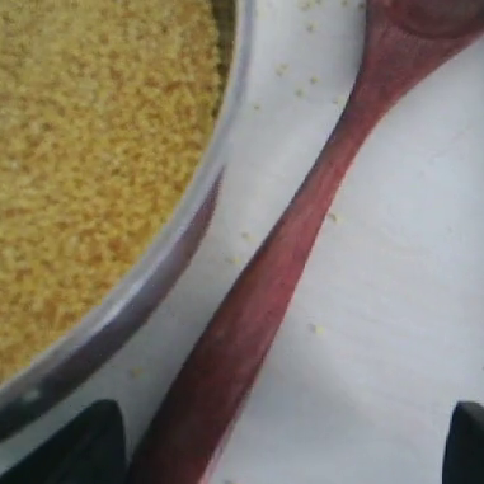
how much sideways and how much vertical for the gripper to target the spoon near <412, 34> right: 0.034m, then up: 0.074m
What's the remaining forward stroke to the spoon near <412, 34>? 0.080m
